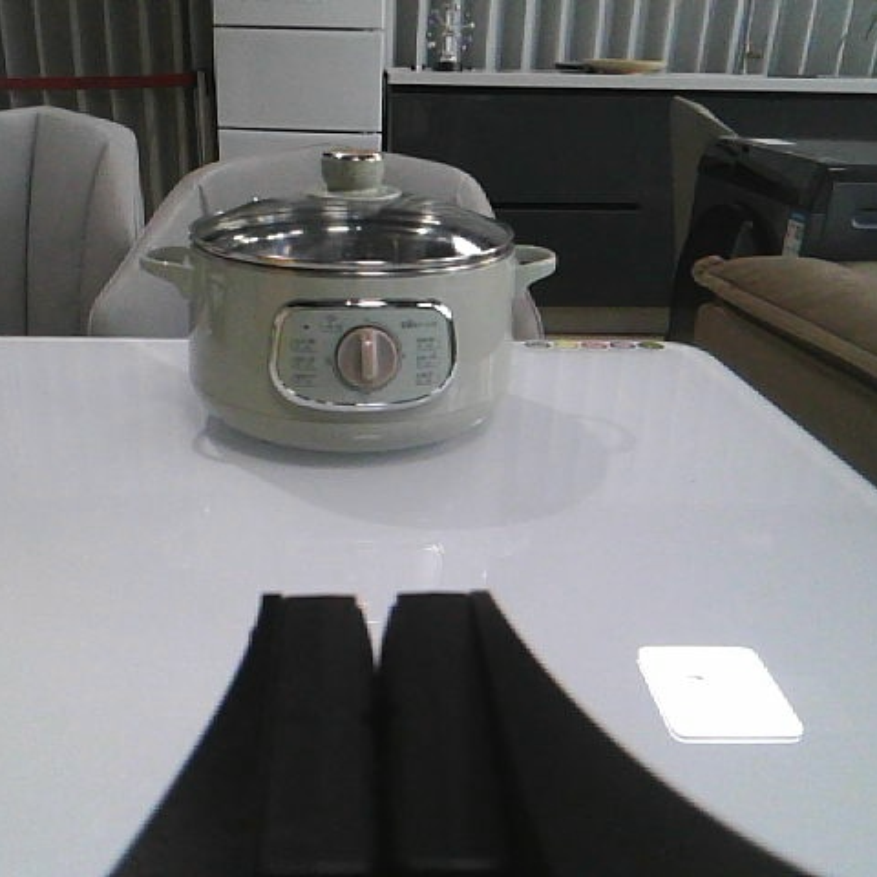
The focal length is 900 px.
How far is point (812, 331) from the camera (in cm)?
137.0
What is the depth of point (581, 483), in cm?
60.9
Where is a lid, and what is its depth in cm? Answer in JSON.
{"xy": [322, 232], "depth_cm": 61.5}
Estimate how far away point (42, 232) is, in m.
1.463
